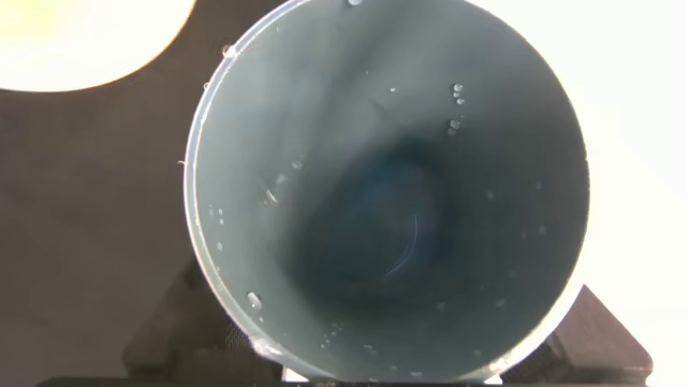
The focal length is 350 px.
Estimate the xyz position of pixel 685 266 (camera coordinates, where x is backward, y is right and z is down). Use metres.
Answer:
(-0.228, 0.227, 0.045)

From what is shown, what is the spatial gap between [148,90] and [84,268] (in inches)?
4.51

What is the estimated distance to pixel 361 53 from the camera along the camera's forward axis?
0.278 ft

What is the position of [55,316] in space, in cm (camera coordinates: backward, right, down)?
(-20.9, -17.4, 7.2)

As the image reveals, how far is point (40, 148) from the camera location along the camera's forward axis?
16.8cm

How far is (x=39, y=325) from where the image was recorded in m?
0.20

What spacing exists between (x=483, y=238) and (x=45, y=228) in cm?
21.7

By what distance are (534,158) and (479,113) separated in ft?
0.06

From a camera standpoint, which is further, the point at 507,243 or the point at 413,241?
the point at 413,241

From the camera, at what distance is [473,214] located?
0.11 meters

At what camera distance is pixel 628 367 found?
0.06 meters

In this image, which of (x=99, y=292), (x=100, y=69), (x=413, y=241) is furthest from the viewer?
(x=99, y=292)

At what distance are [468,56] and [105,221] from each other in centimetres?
22.0

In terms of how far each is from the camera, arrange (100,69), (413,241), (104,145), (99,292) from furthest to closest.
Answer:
(99,292)
(104,145)
(413,241)
(100,69)

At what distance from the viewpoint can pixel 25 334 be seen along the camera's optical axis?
20.1 cm

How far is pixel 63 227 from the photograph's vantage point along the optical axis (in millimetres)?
192

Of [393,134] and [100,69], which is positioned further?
[393,134]

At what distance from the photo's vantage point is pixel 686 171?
226 mm

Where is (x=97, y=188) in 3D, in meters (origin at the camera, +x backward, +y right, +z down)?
(-0.197, -0.139, -0.005)

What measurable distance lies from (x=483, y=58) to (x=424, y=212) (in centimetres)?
7.4

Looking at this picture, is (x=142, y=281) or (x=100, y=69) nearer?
(x=100, y=69)

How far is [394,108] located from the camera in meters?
0.11

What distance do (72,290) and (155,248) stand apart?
1.99 inches
